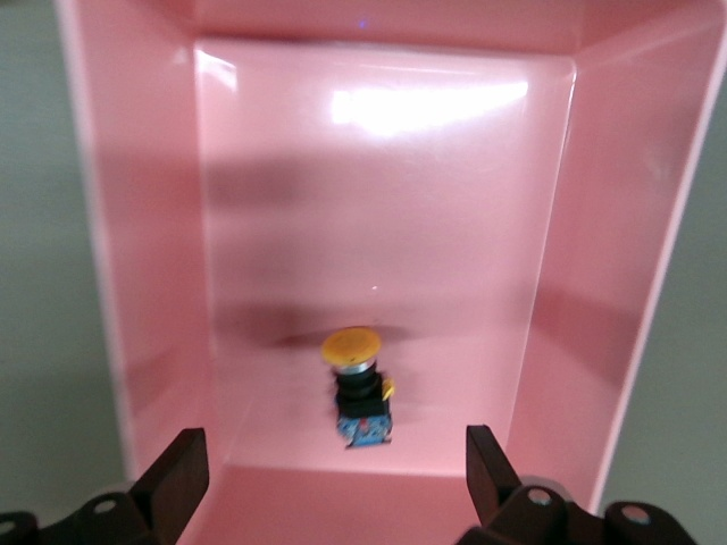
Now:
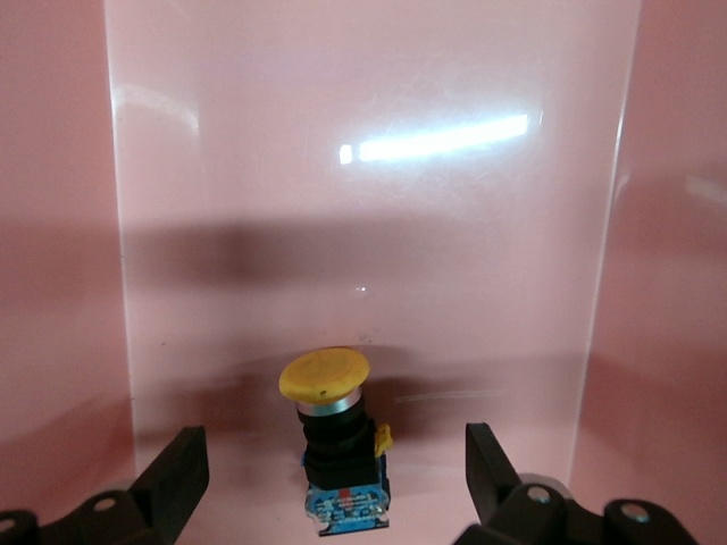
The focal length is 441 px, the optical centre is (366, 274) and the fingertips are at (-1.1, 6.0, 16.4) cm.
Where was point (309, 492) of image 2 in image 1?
[339, 420]
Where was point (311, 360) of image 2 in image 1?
[342, 336]
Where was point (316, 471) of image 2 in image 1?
[345, 407]
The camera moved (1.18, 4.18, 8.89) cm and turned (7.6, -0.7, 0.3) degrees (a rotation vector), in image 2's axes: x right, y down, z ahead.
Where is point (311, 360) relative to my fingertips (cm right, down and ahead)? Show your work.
In image 1: (342, 336)
Lens distortion: small
Corrected for the turn = (342, 336) rotated by (-7.6, 0.7, -0.3) degrees = (347, 397)
Parallax in y = 397 − 360 = 37 px
Pixels from centre = 397 − 274 = 123 px
Depth = (focal length × move down − pixels from centre × move ahead) / parallax = (441 × 4.18 − 123 × 8.89) / 37 = (1843.38 − 1093.47) / 37 = 749.91 / 37 = 20.3 cm
Right of the camera = (x − centre x) × depth / focal length = (311 − 366) × 20.3 / 441 = -2.5 cm
Down from the camera = (y − centre y) × depth / focal length = (360 − 274) × 20.3 / 441 = 4.0 cm
Offset = (right, down, depth) − fingertips = (-2.5, 4.0, 20.3) − (-1.1, 6.0, 16.4) = (-1.4, -2.0, 3.9) cm
Is that point where the fingertips would close? no
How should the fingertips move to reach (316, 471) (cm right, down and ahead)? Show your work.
In image 1: (345, 407)
Lens distortion: small
Corrected for the turn = (345, 407) rotated by (-7.6, 0.7, -0.3) degrees = (350, 474)
Parallax in x = 350 − 316 = 34 px
Pixels from centre = 350 − 366 = -16 px
Depth = (focal length × move right − pixels from centre × move ahead) / parallax = (441 × 1.18 − (-16) × 8.89) / 34 = (520.38 − (-142.24)) / 34 = 662.62 / 34 = 19.5 cm
Right of the camera = (x − centre x) × depth / focal length = (316 − 366) × 19.5 / 441 = -2.2 cm
Down from the camera = (y − centre y) × depth / focal length = (471 − 274) × 19.5 / 441 = 8.7 cm
Offset = (right, down, depth) − fingertips = (-2.2, 8.7, 19.5) − (-1.1, 6.0, 16.4) = (-1.1, 2.7, 3.1) cm
Is that point where the fingertips would close? no
